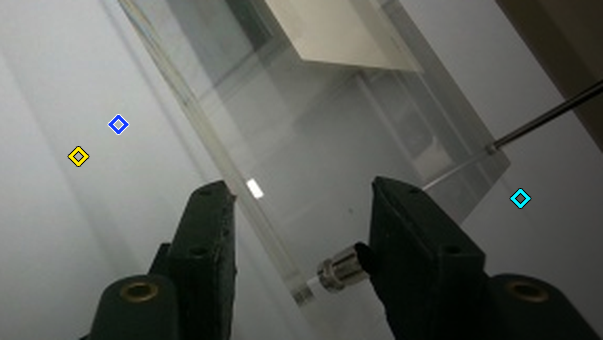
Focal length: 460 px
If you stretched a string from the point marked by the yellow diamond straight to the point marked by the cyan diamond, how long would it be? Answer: 25.3 centimeters
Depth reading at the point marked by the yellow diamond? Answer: 13.7 centimeters
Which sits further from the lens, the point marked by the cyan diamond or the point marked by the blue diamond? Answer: the point marked by the cyan diamond
